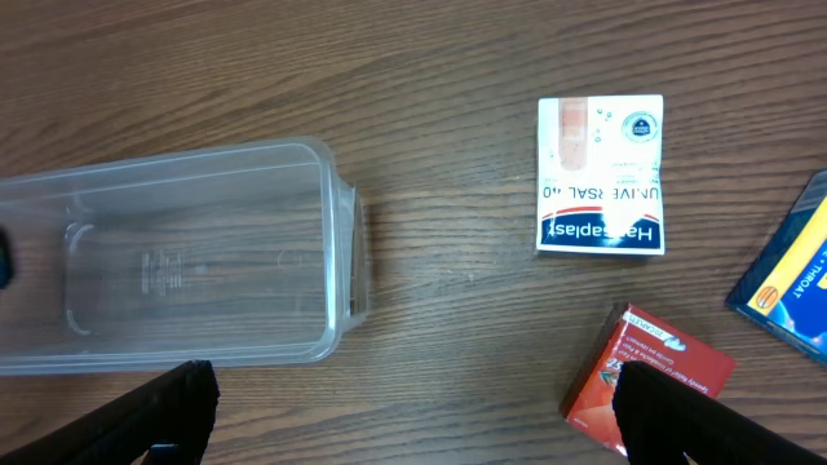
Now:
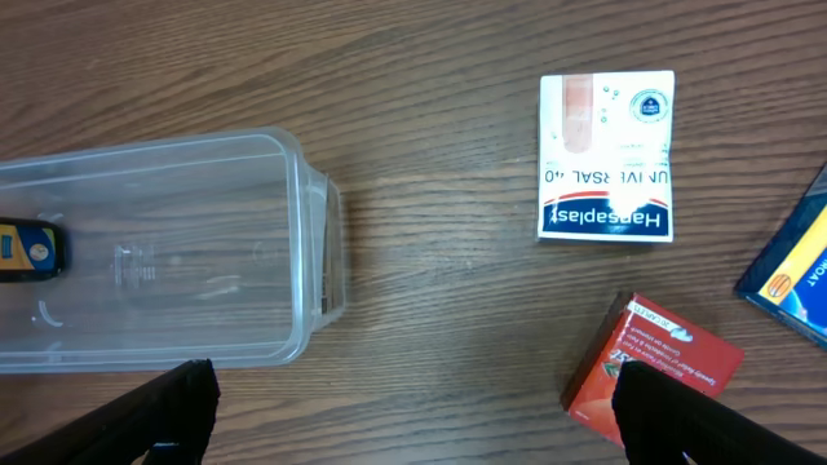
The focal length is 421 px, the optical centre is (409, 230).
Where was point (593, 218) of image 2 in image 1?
[589, 232]
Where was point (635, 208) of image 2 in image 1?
[628, 223]
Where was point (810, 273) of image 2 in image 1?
[796, 285]
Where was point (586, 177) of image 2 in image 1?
[581, 193]
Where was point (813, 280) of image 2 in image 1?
[799, 292]
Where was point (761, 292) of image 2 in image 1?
[750, 303]
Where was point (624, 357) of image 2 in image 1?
[620, 365]
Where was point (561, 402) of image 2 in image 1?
[560, 411]
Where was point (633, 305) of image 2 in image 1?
[628, 315]
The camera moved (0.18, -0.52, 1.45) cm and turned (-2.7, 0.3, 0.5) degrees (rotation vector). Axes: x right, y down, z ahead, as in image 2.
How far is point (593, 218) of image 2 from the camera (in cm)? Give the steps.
In image 1: (589, 232)
Lens distortion: small
Without the rotation = (589, 232) rotated by (2.7, -0.3, -0.5) degrees = (586, 211)
Parallax in x = 586 - 593 = -7 px, too small to triangulate
Depth ≈ 25.8 cm
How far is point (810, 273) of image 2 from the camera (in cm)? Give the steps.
In image 1: (796, 285)
Lens distortion: small
Without the rotation = (796, 285) rotated by (2.7, -0.3, -0.5) degrees = (790, 261)
Parallax in x = 790 - 810 = -20 px
Pixels from centre = 790 - 409 = 381 px
Depth = (focal length * move right - pixels from centre * move ahead) / parallax = (421 * 0.18 - 381 * 1.45) / (-20) = (75.78 - 552.45) / (-20) = -476.67 / (-20) = 23.8 cm
